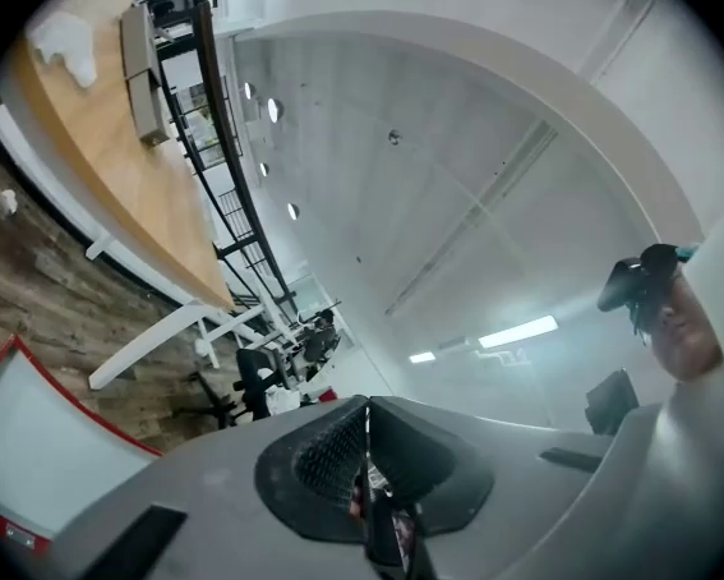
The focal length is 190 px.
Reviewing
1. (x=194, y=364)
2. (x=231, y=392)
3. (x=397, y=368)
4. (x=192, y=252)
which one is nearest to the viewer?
(x=192, y=252)

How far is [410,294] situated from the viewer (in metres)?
4.444

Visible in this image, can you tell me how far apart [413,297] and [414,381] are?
2.785 metres

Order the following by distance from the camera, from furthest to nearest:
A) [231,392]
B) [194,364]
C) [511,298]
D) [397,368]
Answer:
[397,368], [511,298], [231,392], [194,364]

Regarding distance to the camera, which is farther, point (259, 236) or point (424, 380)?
point (424, 380)

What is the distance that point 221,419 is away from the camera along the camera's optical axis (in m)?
0.928

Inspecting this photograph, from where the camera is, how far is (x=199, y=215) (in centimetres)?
66.5

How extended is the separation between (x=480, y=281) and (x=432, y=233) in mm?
1146

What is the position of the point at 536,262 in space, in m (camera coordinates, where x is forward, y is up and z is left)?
(1.842, 0.359, -2.084)

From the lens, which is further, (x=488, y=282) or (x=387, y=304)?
(x=387, y=304)

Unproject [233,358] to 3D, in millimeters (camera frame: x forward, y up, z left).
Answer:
(2028, -815, 1578)

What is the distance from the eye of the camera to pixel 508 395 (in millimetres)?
2726

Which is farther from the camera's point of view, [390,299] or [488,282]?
[390,299]

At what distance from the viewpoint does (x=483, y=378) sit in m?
3.258

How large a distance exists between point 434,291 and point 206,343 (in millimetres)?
3660

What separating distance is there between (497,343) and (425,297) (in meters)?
1.955

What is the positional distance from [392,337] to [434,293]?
2.501m

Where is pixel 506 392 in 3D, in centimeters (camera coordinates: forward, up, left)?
(278.6, -186.6, -266.6)

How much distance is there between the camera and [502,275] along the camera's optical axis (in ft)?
7.634

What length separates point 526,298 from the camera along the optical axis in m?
2.117

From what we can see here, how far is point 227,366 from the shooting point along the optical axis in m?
1.781

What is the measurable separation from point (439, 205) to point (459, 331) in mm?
2377

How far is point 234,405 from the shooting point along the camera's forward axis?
104.2cm
